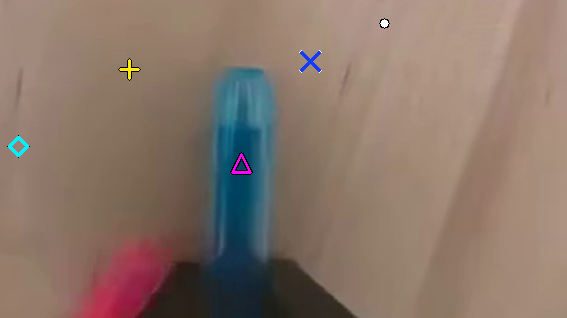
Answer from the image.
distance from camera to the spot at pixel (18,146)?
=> 0.096 m
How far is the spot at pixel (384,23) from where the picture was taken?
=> 0.102 m
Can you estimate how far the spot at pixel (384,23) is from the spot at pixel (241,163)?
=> 0.031 m
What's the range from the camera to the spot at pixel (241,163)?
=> 0.102 m
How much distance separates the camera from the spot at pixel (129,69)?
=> 0.097 m
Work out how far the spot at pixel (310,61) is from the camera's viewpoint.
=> 0.102 m
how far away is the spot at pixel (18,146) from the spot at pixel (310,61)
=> 0.050 m
